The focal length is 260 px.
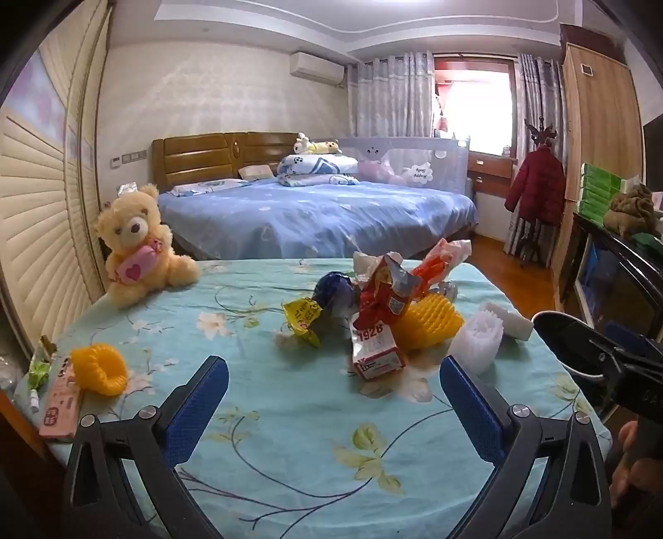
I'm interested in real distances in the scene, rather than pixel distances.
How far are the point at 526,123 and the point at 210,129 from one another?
2.935 metres

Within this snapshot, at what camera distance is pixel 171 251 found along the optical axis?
1.420 ft

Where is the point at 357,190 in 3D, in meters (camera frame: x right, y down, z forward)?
(0.143, -0.612, 1.574)

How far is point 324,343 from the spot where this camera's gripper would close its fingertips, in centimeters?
18.6

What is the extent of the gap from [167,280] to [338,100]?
11.515 feet

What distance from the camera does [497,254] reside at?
2.027 metres

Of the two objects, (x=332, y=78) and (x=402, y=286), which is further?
(x=332, y=78)

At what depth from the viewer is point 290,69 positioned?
2.180 m

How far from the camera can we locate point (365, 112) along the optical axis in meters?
2.688

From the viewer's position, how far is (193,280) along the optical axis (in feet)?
1.469

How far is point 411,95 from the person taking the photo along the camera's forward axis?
219.1 centimetres

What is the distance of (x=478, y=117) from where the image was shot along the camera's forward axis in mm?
2106

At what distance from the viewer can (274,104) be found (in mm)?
2281

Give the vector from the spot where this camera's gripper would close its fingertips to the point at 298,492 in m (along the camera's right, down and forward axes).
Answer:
(-0.028, 0.122, 0.015)

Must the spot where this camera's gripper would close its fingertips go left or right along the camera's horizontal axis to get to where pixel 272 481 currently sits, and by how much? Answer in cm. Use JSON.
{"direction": "left", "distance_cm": 4.9}

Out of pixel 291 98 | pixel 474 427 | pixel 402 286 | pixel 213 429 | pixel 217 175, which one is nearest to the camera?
pixel 474 427

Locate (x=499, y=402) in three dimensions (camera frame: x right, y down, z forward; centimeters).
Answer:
(5.6, 4.0, 6.7)

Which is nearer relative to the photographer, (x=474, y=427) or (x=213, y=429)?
(x=474, y=427)

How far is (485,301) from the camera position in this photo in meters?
0.395

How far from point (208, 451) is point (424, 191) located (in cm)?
180.8

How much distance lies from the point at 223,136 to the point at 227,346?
246.6cm

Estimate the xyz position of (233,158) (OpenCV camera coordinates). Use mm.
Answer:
(-999, -1246, 2159)

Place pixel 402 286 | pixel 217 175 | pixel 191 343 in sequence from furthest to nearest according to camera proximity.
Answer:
pixel 217 175, pixel 191 343, pixel 402 286

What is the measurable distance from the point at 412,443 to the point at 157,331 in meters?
0.362

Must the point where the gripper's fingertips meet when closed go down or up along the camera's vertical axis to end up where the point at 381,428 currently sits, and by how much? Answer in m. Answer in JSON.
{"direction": "down", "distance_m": 0.094}

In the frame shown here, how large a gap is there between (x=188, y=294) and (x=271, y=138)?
8.410 ft

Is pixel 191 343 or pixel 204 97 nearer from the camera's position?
pixel 191 343
